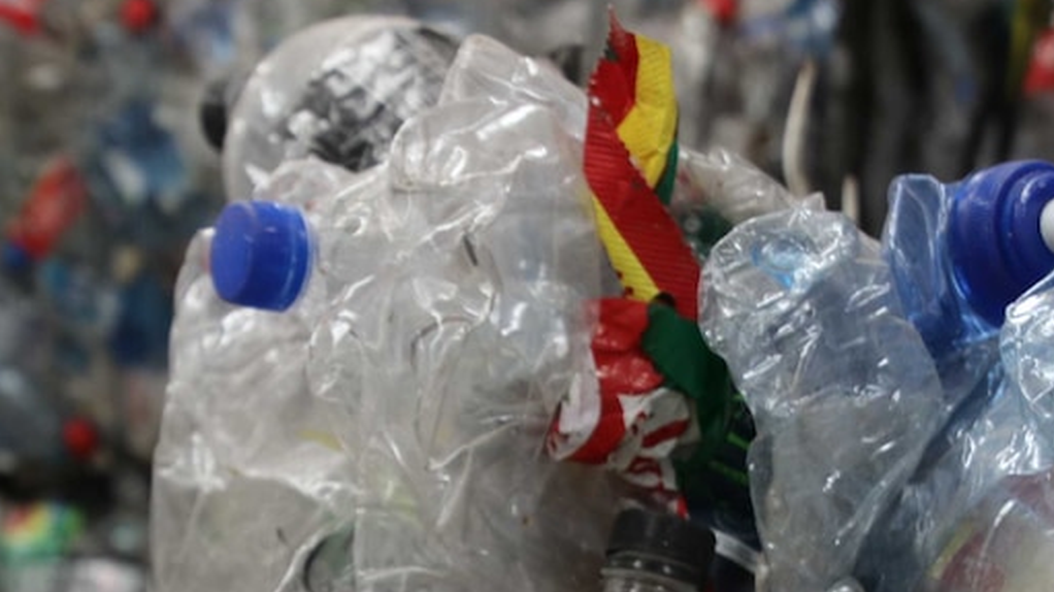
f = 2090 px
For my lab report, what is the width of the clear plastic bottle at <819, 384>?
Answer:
5.5 centimeters
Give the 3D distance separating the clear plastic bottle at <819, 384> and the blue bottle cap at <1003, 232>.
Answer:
6.6 centimeters
